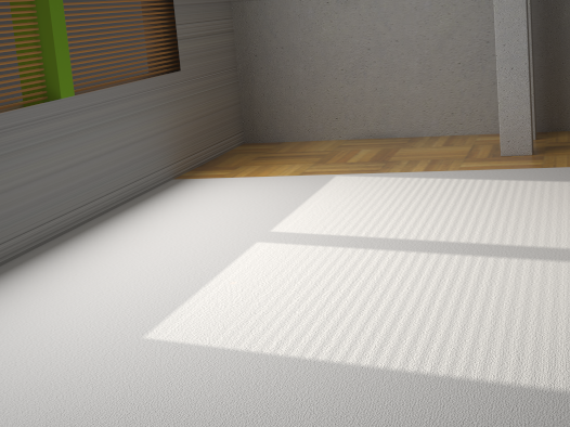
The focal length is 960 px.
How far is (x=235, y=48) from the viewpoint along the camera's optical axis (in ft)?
24.0

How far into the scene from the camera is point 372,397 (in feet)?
8.60

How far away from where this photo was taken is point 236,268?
402 centimetres

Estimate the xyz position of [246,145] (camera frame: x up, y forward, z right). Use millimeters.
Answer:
(520, 7367, -290)

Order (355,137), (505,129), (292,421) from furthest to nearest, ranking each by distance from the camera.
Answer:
1. (355,137)
2. (505,129)
3. (292,421)

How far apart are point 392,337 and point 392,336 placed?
0.4 inches

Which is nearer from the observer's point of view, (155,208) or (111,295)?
(111,295)

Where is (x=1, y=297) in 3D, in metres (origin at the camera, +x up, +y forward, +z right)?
(-0.33, 3.93, -1.11)

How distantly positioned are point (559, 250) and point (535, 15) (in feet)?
10.8

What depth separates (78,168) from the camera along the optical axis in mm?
5073

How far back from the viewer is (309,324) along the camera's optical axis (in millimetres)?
3248

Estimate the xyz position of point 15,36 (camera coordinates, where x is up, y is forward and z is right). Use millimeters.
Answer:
(848, 4673, -1278)

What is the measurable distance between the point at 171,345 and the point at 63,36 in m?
2.32

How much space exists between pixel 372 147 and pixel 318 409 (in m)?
4.32

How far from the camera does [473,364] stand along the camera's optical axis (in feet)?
9.08

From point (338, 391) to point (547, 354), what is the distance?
0.63 metres

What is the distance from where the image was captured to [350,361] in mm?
2890

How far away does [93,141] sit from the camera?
523 cm

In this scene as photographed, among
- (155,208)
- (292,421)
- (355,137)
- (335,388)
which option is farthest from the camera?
(355,137)

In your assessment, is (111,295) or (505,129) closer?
(111,295)

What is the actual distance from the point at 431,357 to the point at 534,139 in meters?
3.96

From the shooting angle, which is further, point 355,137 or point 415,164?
point 355,137

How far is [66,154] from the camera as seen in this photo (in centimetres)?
496
